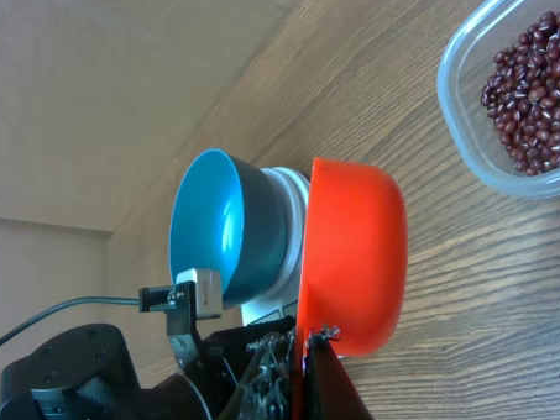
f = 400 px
1. Could you estimate how far the spot at (132, 83) is from the camera (cm)?
61.8 cm
2. How far from the camera would you say the spot at (542, 12) is (cm)?
21.6 cm
3. Could you figure out which of the spot at (297, 85) and the spot at (147, 294) is farther away?
The spot at (297, 85)
4. Based on this photo, what's the distance between the spot at (147, 294) and the spot at (297, 85) (cm)?
29.4 cm
